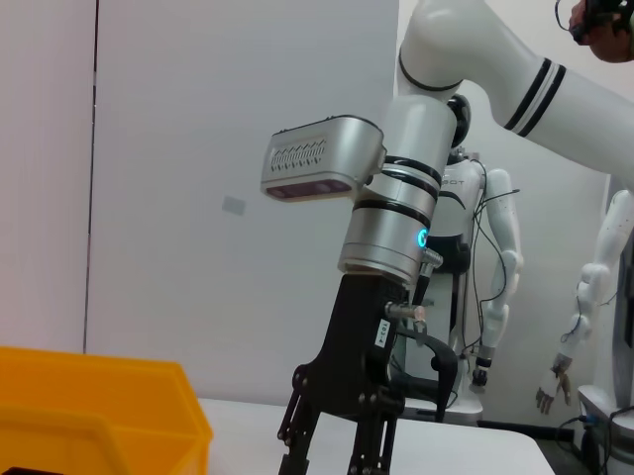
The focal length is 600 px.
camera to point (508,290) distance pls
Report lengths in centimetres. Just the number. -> 220.6
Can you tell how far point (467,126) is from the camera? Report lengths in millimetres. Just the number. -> 2188
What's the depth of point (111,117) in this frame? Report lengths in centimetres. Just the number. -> 81.8
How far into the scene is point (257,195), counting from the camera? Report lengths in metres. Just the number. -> 0.808
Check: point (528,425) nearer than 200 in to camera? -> Yep
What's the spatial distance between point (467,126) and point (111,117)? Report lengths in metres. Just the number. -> 1.622
